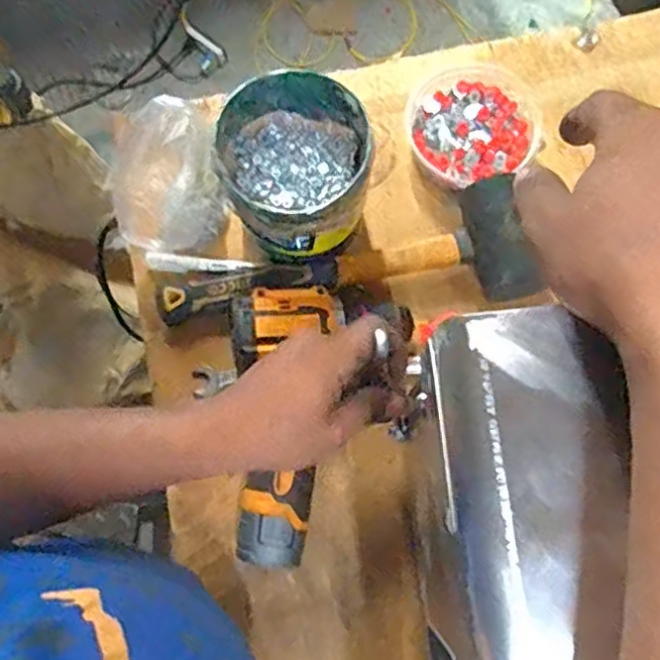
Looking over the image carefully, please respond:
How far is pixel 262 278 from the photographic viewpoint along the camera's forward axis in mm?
544

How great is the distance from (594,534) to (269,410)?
20.6cm

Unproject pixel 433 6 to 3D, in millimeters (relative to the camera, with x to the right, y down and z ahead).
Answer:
(244, -764, 1564)

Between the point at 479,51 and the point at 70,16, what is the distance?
126.6 cm

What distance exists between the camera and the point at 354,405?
41.2 cm

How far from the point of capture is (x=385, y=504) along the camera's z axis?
0.532 meters

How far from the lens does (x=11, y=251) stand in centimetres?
105.0

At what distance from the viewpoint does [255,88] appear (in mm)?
476

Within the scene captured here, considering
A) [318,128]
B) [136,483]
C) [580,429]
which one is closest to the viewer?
[580,429]

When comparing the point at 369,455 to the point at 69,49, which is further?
the point at 69,49

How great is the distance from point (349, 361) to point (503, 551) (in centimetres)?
17.9

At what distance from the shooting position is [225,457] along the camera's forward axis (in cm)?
38.6

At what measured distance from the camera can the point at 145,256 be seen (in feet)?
1.881

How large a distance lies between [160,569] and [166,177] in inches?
11.77

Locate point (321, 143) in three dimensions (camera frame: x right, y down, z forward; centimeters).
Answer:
(-0.6, -14.3, 50.7)

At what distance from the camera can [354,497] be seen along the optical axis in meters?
0.534

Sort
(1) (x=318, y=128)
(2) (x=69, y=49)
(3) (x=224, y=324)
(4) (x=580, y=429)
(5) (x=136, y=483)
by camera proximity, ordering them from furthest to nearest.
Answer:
(2) (x=69, y=49), (3) (x=224, y=324), (1) (x=318, y=128), (5) (x=136, y=483), (4) (x=580, y=429)

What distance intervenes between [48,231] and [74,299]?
4.44 inches

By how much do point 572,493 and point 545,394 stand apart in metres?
0.037

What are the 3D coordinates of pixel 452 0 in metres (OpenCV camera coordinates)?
(0.294, -0.791, 1.591)

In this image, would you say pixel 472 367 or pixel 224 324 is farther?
pixel 224 324

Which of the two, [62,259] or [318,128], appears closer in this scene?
[318,128]

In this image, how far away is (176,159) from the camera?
1.724 feet
